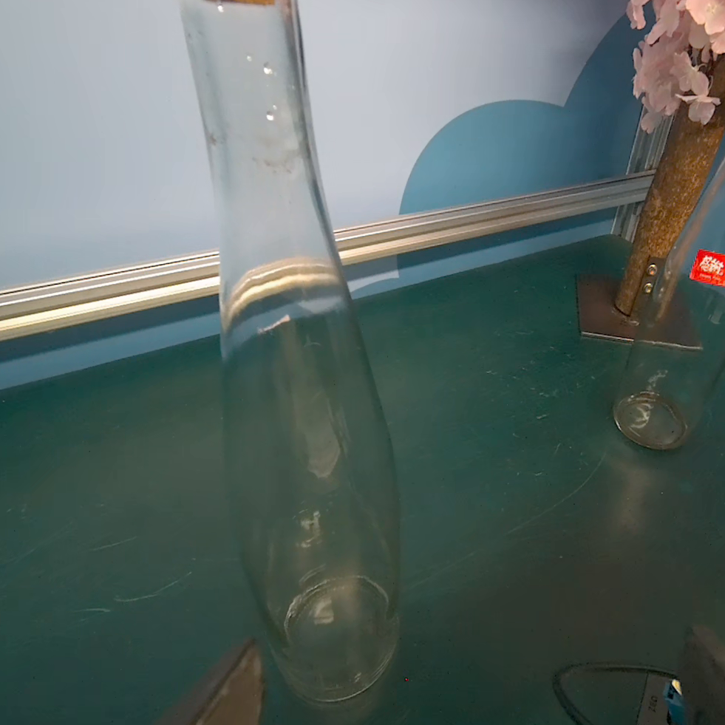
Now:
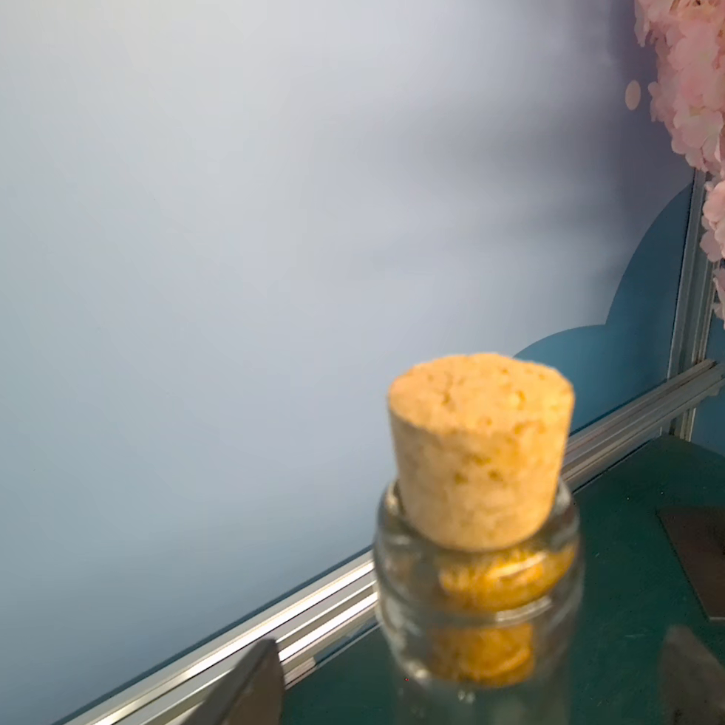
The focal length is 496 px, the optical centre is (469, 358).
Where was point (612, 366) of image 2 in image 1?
[567, 152]
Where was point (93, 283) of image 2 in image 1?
out of view
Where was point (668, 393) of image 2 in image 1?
[610, 184]
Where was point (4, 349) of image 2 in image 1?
out of view
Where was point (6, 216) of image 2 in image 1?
out of view
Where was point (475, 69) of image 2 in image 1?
out of view
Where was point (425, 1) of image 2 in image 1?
out of view
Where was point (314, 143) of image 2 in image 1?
out of view
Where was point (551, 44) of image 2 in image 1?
out of view
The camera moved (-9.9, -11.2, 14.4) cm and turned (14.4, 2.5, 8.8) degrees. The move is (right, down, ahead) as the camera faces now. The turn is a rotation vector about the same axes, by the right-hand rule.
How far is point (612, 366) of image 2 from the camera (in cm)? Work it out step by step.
Match in image 1: (567, 152)
Lens distortion: small, but non-square pixels can throw off triangulation
Depth by eye ≈ 60.0 cm
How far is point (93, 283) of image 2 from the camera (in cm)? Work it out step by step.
Match in image 1: out of view, so can't triangulate
Depth by eye ≈ 25.6 cm
